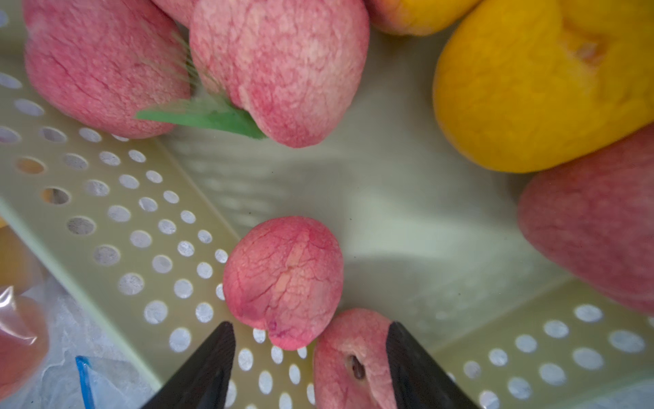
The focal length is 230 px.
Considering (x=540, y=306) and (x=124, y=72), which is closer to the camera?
(x=124, y=72)

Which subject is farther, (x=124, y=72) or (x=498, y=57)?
(x=124, y=72)

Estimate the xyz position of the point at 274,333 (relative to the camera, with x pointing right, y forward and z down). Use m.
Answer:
(-0.017, 0.104, 0.055)

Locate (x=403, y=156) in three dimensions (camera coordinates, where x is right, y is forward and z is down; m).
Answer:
(0.052, 0.132, -0.026)

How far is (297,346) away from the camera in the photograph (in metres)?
0.110

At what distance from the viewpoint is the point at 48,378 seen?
0.778 feet

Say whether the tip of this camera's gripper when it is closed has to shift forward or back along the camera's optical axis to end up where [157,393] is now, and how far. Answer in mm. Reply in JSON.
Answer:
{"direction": "back", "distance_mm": 33}

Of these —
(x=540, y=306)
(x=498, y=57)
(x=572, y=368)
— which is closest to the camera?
(x=498, y=57)

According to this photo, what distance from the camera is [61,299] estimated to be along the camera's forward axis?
0.208 meters

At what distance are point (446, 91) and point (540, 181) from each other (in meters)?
0.052

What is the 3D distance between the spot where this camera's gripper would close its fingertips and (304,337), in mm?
15

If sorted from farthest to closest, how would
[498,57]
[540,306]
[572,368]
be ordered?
[540,306] > [572,368] > [498,57]

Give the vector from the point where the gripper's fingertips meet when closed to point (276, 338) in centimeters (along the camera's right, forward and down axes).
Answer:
(-1.7, 1.0, 0.7)

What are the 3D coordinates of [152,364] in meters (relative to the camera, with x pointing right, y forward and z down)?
(-0.062, 0.089, 0.058)

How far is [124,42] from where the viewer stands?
97mm

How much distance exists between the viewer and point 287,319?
102mm

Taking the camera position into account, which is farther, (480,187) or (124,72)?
(480,187)

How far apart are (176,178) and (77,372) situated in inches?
9.38

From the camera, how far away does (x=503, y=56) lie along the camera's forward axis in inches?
2.87

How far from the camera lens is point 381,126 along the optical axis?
0.131 meters

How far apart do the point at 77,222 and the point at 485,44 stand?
0.167m

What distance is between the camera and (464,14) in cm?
8.5

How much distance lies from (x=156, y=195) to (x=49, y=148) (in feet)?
0.147

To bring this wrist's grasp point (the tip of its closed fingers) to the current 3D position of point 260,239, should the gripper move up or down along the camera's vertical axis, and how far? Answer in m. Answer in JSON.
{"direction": "up", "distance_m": 0.035}

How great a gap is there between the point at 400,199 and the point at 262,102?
95mm

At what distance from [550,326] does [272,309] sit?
137 millimetres

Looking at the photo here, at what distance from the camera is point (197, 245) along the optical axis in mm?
132
